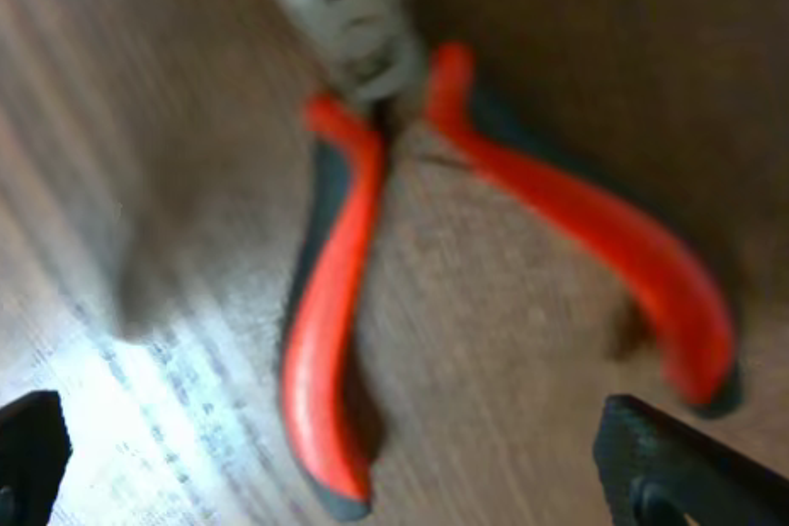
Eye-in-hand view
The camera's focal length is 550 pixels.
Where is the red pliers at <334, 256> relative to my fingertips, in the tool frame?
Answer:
right by 2 mm, then up by 27 mm, then forward by 10 mm
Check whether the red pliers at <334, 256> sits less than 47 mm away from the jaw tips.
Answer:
yes
